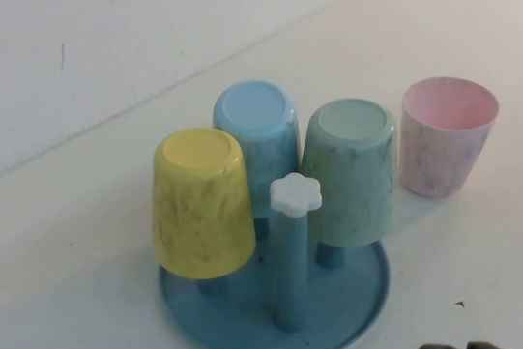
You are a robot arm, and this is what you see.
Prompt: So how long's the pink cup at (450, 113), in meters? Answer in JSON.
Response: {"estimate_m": 0.105}

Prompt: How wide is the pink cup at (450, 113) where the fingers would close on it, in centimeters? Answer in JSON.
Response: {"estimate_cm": 7.0}

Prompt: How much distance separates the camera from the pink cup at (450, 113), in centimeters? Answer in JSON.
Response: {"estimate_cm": 52.8}

